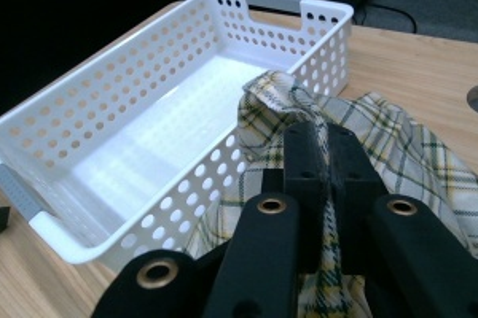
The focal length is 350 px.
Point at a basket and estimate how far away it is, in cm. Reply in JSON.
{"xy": [112, 156], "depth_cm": 36.2}
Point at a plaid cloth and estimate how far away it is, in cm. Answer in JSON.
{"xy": [443, 174], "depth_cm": 18.0}
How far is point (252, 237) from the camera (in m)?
0.061
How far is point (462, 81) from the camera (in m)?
0.340
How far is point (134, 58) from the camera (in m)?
0.378
